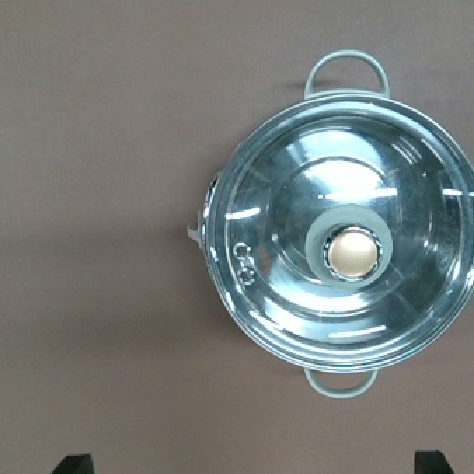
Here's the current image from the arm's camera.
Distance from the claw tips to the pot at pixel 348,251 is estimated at 10.3 in.
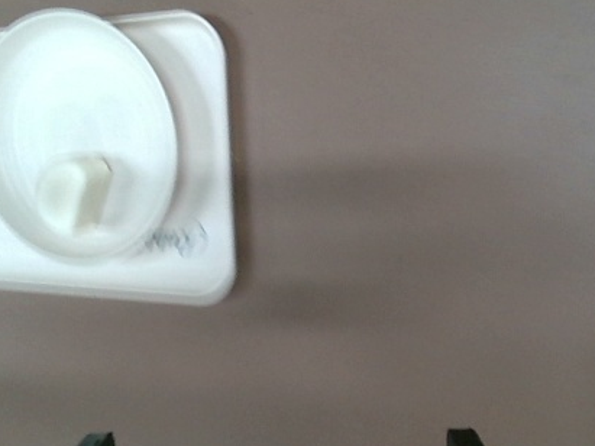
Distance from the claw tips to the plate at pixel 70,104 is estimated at 15.5 in.
